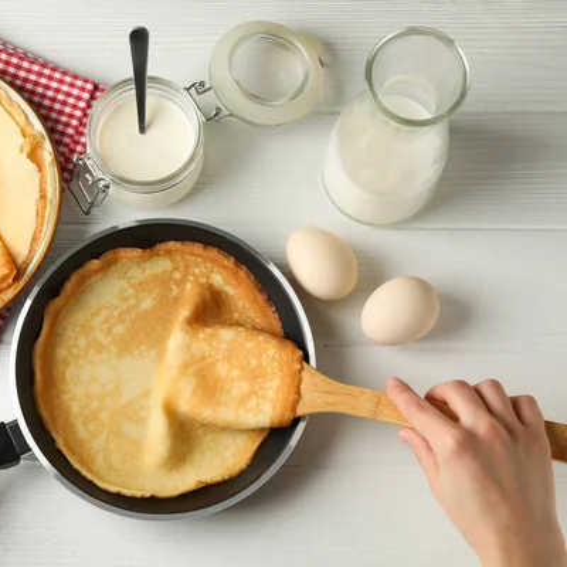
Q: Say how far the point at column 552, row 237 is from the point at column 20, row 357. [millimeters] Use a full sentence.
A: The segment joining the point at column 552, row 237 and the point at column 20, row 357 has a length of 404 millimeters.
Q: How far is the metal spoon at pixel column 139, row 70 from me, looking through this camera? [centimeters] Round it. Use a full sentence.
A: The depth of the metal spoon at pixel column 139, row 70 is 92 centimeters.
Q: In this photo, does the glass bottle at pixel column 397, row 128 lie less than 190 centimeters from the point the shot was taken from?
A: Yes
